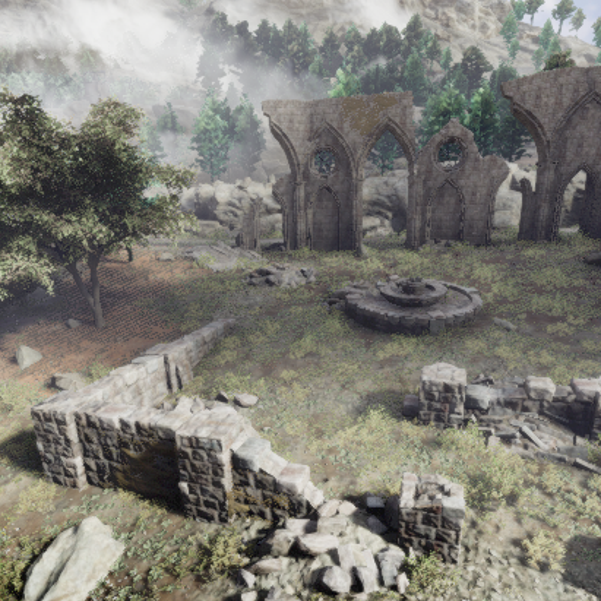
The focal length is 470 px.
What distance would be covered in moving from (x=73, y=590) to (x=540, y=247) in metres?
29.9

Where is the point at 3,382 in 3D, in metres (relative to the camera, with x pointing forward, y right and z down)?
(16.89, -11.15, 3.10)

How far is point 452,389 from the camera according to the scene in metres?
13.8

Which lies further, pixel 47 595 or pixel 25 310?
pixel 25 310

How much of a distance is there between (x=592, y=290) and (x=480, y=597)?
18.6 metres

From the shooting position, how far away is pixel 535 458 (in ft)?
41.4

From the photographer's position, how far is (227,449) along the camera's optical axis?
1084 cm

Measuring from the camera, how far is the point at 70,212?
1965cm

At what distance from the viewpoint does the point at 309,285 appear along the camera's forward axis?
88.6 feet

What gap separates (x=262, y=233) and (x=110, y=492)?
3778cm

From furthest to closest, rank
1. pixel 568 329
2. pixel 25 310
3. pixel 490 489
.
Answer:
1. pixel 25 310
2. pixel 568 329
3. pixel 490 489

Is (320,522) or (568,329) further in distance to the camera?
(568,329)

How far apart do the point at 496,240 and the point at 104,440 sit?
30.2 m

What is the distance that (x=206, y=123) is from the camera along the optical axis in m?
60.2

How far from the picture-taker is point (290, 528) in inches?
400

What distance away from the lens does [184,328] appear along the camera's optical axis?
865 inches

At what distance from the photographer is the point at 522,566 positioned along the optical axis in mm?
9478

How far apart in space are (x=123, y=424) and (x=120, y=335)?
10.8m

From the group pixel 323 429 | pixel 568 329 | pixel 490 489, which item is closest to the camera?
pixel 490 489

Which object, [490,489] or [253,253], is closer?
[490,489]

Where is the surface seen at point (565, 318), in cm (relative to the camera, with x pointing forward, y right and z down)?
(2057, 1131, 87)

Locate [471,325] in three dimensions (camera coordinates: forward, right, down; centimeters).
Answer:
(2052, 735, 118)

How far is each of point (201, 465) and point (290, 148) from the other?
26.4 metres
